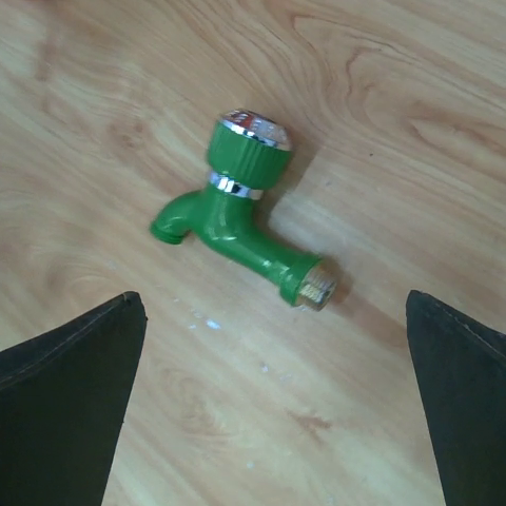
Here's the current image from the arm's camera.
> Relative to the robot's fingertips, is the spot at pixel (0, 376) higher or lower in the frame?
lower
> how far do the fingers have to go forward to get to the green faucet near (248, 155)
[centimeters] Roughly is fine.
8 cm
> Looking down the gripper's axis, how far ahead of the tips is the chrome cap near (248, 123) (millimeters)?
96 mm
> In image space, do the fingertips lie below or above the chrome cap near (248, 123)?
below
